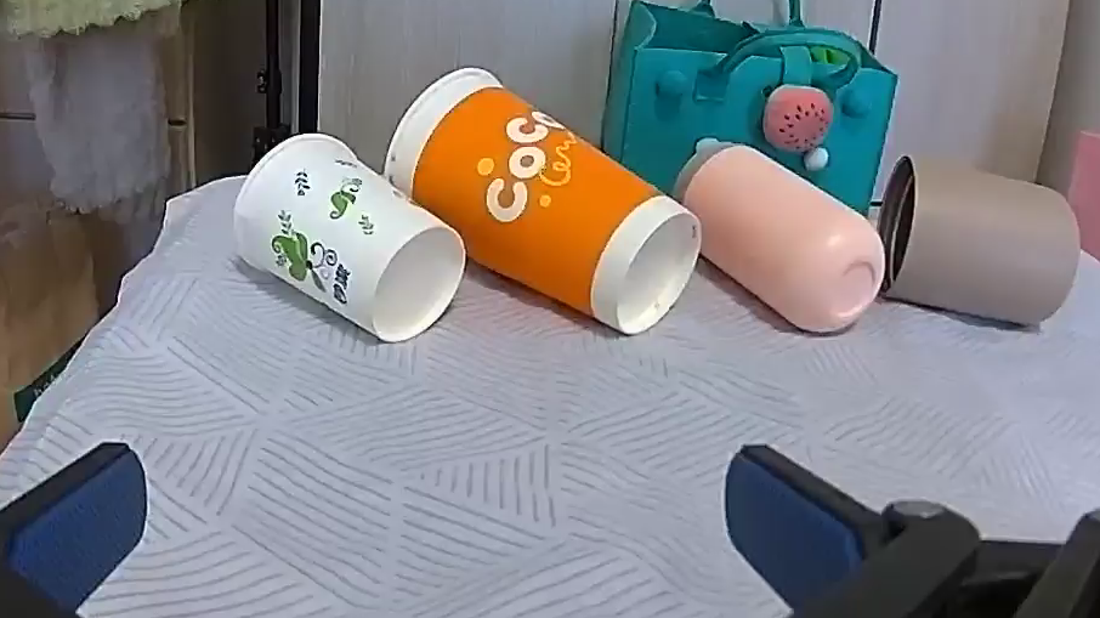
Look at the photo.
Question: Suppose the image is mirrored across its horizontal midline. Is the white printed cup at pixel (317, 222) then left or right of centre?
Answer: Left

Question: If you read the photo like a line of Hebrew text, does the white printed cup at pixel (317, 222) come after or before the middle?
Answer: After

Question: Looking at the front of a transparency of this image, is the pink cup at pixel (782, 239) on the left or right of the orange cup at pixel (539, 207)?
Answer: Right

Question: Which way would a fan aimed from the orange cup at pixel (539, 207) at the pink cup at pixel (782, 239) push the air, left or right as seen by the camera?
Answer: Right

